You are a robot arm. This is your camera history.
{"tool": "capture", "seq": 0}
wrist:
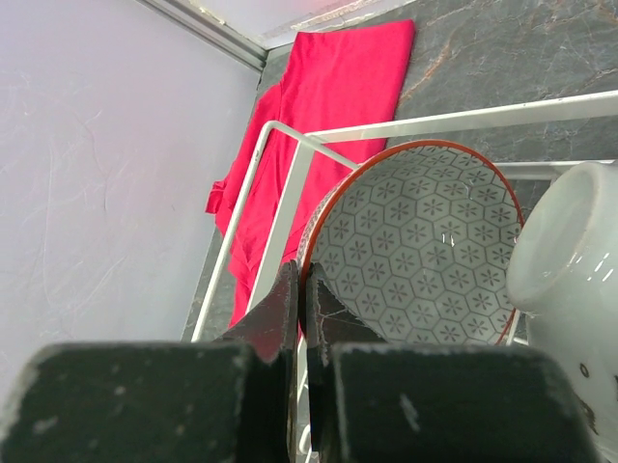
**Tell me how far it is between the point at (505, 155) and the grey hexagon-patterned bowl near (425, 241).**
11.6 centimeters.

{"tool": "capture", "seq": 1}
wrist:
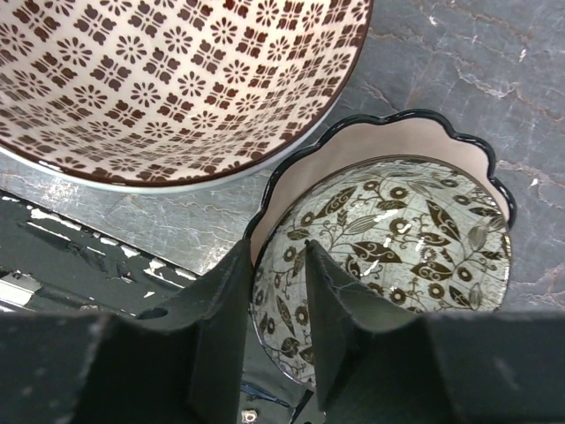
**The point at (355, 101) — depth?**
18.8 centimeters.

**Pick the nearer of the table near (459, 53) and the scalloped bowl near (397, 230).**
The scalloped bowl.

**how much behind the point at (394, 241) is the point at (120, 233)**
2.7 centimeters.

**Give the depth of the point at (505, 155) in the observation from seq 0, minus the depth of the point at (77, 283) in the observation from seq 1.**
5.8 centimeters.

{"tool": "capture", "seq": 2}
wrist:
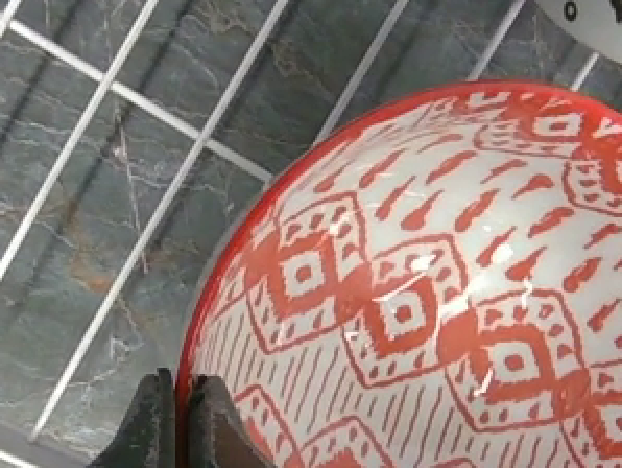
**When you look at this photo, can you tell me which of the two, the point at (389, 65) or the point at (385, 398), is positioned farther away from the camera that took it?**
The point at (389, 65).

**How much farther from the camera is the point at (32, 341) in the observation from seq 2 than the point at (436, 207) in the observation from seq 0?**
4.9 centimeters.

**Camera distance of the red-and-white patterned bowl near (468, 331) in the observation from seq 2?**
19.9 centimeters.

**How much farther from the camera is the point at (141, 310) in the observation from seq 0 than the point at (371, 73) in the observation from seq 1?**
42.5 centimeters.

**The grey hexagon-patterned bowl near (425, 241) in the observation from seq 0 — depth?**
18.5 centimeters.

